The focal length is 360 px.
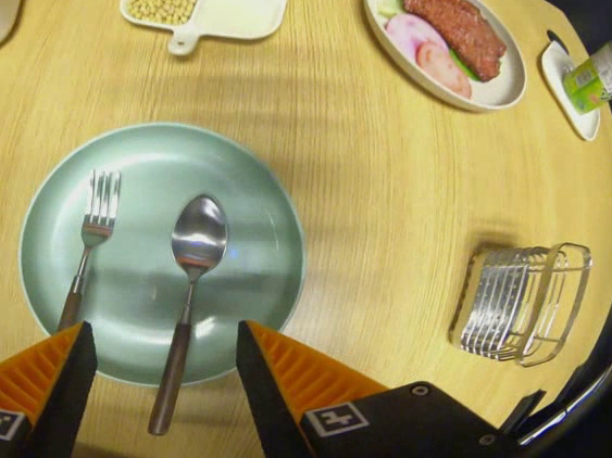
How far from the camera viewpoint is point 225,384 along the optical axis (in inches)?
9.84

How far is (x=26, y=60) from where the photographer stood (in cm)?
22.4

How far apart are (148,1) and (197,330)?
1.111 ft

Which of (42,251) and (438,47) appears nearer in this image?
(42,251)

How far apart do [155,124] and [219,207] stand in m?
0.081

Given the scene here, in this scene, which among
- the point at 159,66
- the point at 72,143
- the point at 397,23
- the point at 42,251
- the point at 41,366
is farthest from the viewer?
the point at 397,23

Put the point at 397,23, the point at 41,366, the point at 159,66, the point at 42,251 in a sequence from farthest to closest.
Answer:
the point at 397,23 > the point at 159,66 > the point at 42,251 > the point at 41,366

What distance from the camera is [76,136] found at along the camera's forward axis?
232 millimetres

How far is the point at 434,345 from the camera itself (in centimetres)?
28.4

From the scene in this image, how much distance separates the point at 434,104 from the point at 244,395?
0.324 metres

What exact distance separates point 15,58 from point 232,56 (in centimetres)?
22.1

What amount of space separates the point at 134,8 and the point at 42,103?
13.9 centimetres

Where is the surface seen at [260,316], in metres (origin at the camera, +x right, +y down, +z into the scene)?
(-0.028, 0.070, 0.243)

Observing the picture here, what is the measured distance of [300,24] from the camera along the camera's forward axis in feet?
0.938

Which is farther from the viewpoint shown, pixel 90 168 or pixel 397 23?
pixel 397 23

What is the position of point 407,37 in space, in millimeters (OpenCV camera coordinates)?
(118, -198, 293)

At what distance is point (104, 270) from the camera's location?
0.225m

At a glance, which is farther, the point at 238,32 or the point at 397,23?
the point at 397,23

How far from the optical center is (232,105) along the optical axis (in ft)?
0.863

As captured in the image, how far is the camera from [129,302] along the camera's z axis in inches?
9.01

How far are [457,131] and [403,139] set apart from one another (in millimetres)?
64

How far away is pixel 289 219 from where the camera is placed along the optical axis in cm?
23.7

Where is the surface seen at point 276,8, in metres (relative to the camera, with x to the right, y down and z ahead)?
(-0.007, -0.228, 0.270)
